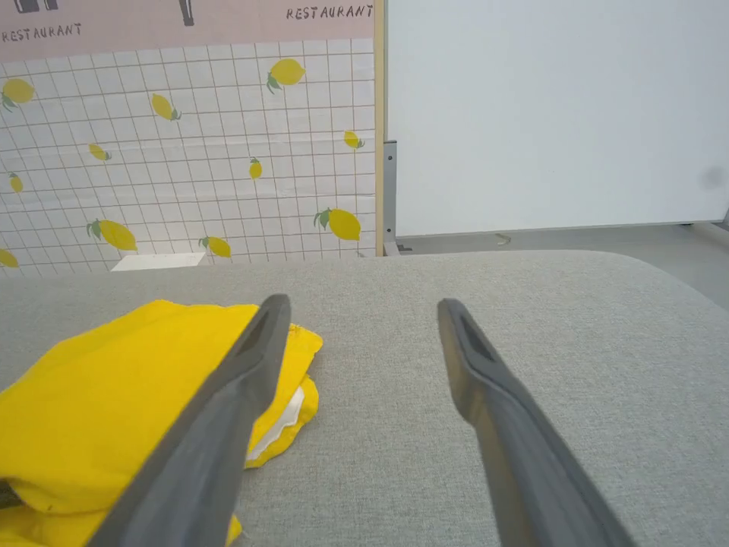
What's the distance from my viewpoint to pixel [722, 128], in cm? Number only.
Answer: 110.1
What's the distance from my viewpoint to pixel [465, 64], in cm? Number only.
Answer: 97.2
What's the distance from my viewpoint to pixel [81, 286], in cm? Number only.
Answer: 42.7
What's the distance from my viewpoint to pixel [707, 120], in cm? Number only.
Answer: 108.8
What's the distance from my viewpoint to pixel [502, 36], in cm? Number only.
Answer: 94.5
